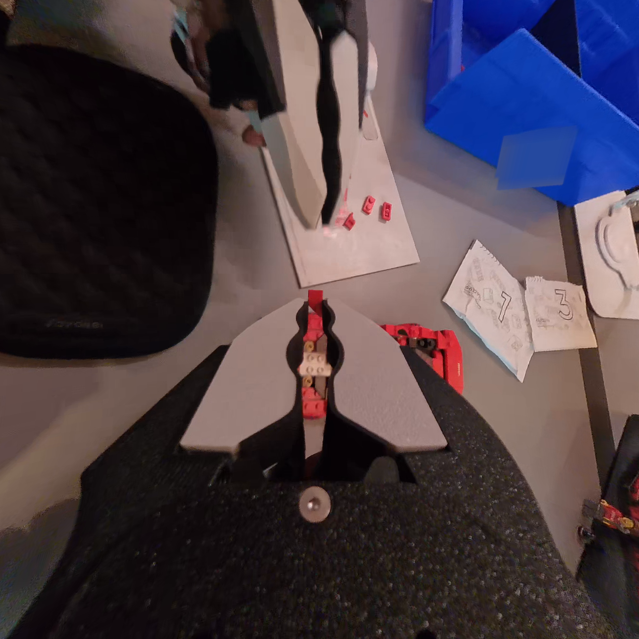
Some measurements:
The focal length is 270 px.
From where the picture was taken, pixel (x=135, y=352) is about 159mm away.
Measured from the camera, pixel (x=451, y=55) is 245mm away.
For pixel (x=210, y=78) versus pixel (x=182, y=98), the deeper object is pixel (x=182, y=98).
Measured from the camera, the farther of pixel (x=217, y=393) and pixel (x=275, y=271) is pixel (x=275, y=271).
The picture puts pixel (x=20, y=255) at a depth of 138mm.
